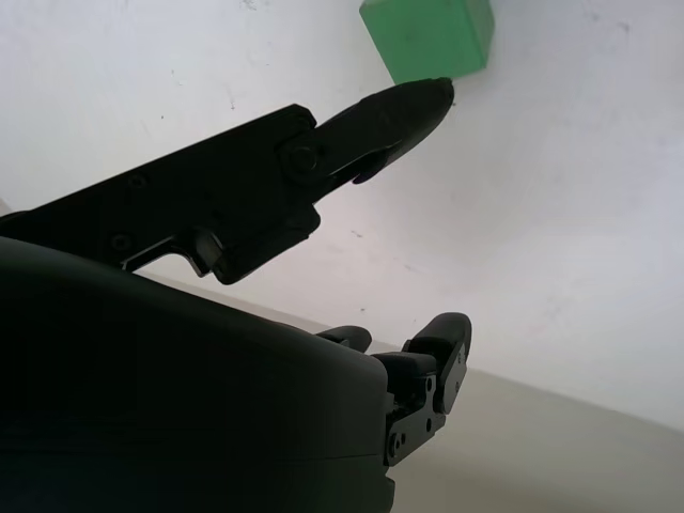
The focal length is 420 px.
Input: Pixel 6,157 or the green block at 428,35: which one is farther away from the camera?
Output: pixel 6,157
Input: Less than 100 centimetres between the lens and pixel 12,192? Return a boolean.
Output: True
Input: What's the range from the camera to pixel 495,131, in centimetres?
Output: 28.9
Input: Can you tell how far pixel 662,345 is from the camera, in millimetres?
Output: 442
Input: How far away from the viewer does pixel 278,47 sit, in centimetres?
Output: 28.4
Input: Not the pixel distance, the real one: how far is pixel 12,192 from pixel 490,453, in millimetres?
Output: 811
